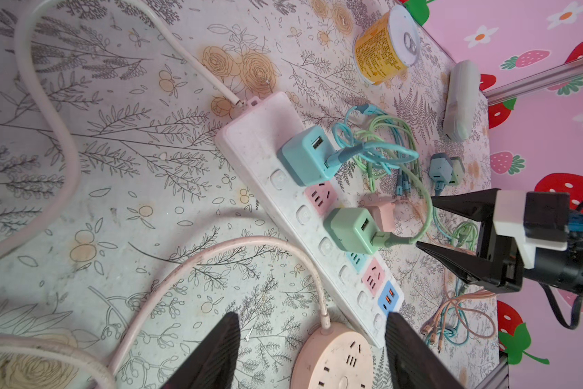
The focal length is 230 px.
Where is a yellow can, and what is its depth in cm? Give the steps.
Pixel: (386, 48)
Endpoints: (358, 70), (416, 25)
Apparent span = √((416 - 358)² + (70 - 25)²) = 73 px
Actual span ≈ 10.1 cm
Distance from the camera = focal length · actual span / apparent span = 230 · 10.1 / 73 = 31.8 cm
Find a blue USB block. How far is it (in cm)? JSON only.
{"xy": [304, 153], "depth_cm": 18.8}
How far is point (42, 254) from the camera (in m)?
0.145
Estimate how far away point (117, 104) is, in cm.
17.2
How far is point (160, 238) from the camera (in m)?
0.183
